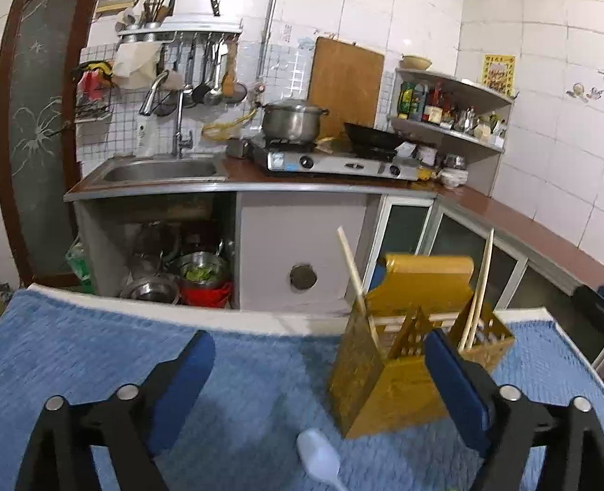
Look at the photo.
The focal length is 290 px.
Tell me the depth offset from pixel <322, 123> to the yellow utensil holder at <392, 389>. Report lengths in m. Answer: -1.28 meters
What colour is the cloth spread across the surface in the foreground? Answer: Blue
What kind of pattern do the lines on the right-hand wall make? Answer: A grid of tiles
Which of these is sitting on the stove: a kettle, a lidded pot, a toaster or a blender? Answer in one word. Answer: Pot
